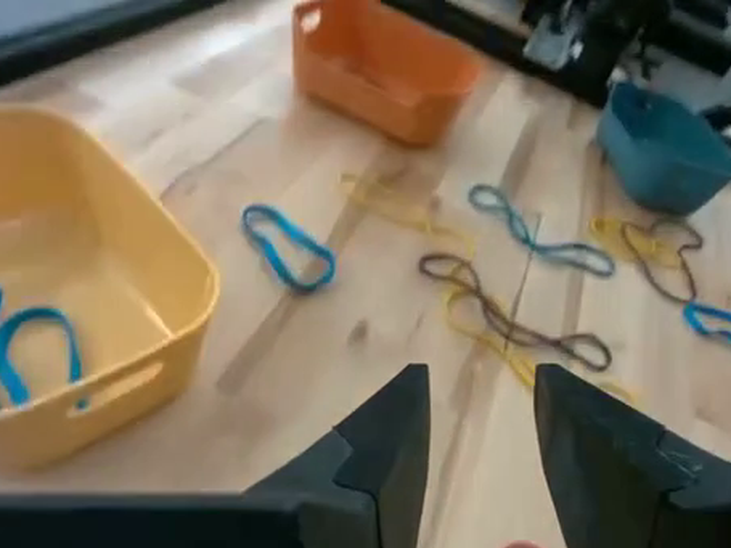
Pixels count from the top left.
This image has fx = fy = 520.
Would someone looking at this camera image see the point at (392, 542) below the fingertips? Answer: yes
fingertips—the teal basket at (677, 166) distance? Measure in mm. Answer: roughly 433 mm
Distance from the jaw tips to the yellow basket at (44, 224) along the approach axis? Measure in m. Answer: roughly 0.163 m
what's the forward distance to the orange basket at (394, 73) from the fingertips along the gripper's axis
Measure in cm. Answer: roughly 43.6 cm
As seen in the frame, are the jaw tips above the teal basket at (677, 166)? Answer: no
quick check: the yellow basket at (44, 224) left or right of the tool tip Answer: left
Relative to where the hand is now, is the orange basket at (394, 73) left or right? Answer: left
